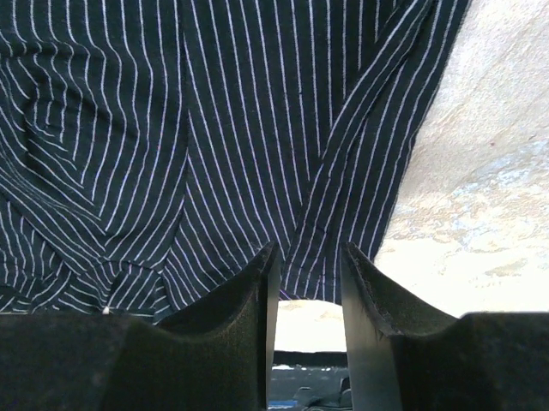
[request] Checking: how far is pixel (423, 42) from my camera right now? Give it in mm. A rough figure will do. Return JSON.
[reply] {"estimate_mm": 107}
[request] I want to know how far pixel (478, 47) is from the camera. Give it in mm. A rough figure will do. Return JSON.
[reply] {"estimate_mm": 112}
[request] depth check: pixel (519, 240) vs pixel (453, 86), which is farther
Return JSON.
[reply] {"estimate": "pixel (519, 240)"}
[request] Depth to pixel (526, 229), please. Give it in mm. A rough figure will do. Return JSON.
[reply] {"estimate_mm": 161}
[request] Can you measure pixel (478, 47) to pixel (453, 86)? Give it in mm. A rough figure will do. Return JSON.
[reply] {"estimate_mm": 14}
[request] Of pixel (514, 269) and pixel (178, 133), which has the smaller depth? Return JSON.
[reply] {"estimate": "pixel (178, 133)"}
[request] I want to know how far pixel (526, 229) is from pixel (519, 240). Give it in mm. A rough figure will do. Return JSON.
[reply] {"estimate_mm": 7}
